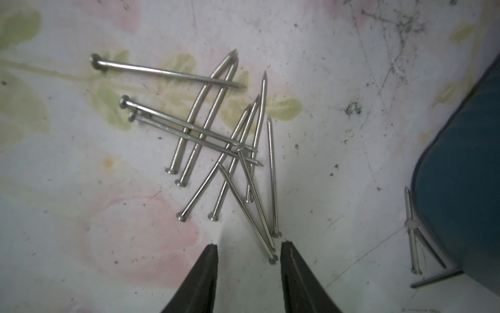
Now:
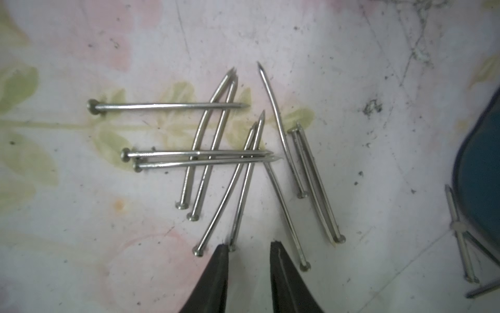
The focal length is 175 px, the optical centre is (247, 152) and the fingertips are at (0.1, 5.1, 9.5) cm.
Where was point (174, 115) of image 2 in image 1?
[174, 84]
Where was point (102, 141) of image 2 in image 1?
[99, 97]
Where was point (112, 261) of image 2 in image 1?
[95, 217]
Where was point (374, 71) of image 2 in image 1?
[358, 77]
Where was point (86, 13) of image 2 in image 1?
out of view
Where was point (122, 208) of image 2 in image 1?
[111, 166]
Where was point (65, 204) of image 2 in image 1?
[53, 153]
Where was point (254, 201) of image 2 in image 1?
[240, 177]
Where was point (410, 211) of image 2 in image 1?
[374, 206]
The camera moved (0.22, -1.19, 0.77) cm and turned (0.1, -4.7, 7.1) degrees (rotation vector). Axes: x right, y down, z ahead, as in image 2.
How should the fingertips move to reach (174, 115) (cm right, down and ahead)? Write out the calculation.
Same point in image 1: (174, 84)
Lens distortion: small, but non-square pixels can throw off triangulation
Estimated depth ≈ 9.2 cm
Right of the camera = (x - centre x) × depth / focal length = (174 - 247) × 9.2 / 175 = -3.8 cm
Down from the camera = (y - centre y) × depth / focal length = (115 - 152) × 9.2 / 175 = -1.9 cm
Offset = (right, down, depth) - fingertips = (-3.8, -1.9, 9.2) - (0.1, 5.1, 9.5) = (-3.9, -7.0, -0.3) cm
Between the fingers? no
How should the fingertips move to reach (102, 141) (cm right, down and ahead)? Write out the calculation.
Same point in image 1: (99, 97)
Lens distortion: small, but non-square pixels can throw off triangulation
Estimated depth ≈ 8.8 cm
Right of the camera = (x - centre x) × depth / focal length = (102 - 247) × 8.8 / 175 = -7.3 cm
Down from the camera = (y - centre y) × depth / focal length = (141 - 152) × 8.8 / 175 = -0.6 cm
Offset = (right, down, depth) - fingertips = (-7.3, -0.6, 8.8) - (0.1, 5.1, 9.5) = (-7.4, -5.7, -0.7) cm
Between the fingers? no
